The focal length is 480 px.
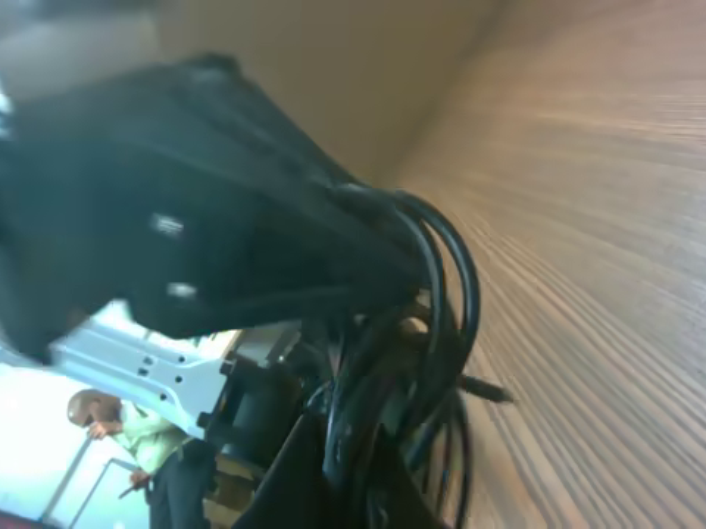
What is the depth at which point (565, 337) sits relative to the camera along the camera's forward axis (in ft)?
1.110

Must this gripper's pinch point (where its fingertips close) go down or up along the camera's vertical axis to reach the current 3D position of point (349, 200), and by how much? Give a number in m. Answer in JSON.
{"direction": "up", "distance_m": 0.049}

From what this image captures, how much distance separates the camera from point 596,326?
320 mm

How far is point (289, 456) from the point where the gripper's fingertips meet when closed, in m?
0.024

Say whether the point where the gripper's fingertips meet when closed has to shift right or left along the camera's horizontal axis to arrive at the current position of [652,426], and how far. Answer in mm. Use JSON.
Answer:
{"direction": "right", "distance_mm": 162}

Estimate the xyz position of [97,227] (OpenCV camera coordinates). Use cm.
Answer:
(-6.0, -0.9, 11.0)

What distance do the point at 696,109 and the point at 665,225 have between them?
0.096m

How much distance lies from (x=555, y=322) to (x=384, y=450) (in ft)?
1.028

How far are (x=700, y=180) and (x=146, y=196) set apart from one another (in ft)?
1.104

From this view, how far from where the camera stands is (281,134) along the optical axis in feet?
0.384

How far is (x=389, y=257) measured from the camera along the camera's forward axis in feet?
0.347

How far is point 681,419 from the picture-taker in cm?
24.5

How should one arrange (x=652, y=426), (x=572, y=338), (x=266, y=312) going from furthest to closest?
(x=572, y=338) → (x=652, y=426) → (x=266, y=312)

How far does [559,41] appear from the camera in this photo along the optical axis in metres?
0.567

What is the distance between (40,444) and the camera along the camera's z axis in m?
2.570

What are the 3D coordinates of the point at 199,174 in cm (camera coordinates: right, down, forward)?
(-3.3, -2.0, 10.2)

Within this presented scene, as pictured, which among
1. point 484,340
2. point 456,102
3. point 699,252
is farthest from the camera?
point 456,102

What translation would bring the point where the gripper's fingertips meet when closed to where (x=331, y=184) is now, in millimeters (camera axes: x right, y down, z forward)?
(-3, -53, 17)

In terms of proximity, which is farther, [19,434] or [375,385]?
[19,434]

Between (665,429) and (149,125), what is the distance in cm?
27.9

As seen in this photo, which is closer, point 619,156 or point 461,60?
point 619,156

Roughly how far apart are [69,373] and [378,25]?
2.394 ft

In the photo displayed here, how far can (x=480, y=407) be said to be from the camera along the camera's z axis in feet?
1.238

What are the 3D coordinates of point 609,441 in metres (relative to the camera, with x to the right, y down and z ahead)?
(0.146, 0.101, 0.272)

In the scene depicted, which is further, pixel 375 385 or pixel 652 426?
pixel 652 426

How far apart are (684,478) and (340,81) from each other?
779mm

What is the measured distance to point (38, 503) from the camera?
8.708 feet
